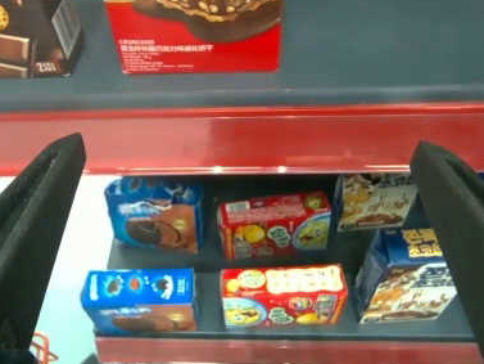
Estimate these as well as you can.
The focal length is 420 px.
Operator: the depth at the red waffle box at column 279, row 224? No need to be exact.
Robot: From the viewpoint of this photo, the red waffle box at column 279, row 224 is 56 cm away.
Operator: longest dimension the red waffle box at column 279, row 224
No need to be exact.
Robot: Along its longest axis, the red waffle box at column 279, row 224 measures 15 cm.
